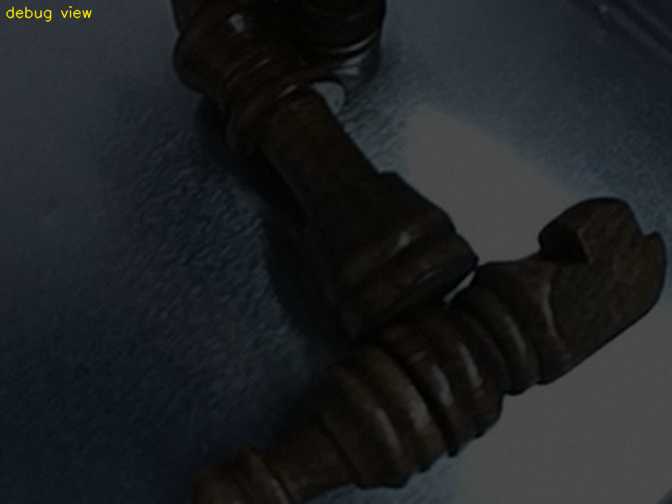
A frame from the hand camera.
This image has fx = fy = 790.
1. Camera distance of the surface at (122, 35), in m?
Approx. 0.11 m
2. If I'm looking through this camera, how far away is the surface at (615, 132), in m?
Approx. 0.11 m
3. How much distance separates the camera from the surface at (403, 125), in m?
Approx. 0.11 m
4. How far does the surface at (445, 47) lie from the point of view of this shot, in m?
Approx. 0.12 m
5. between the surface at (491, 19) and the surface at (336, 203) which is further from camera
The surface at (491, 19)
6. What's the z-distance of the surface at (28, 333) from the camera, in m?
Approx. 0.10 m
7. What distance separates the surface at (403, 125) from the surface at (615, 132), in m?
Approx. 0.03 m
